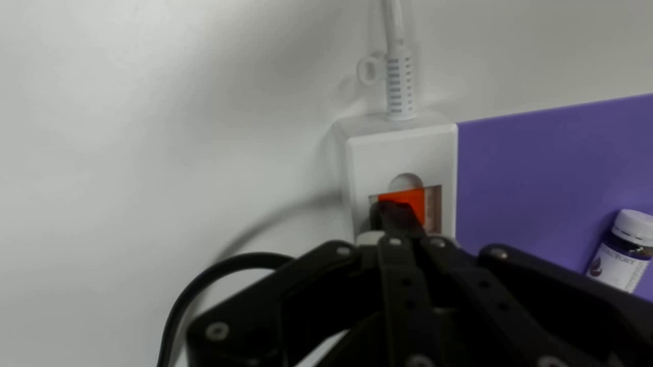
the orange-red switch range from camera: 0.168 m.
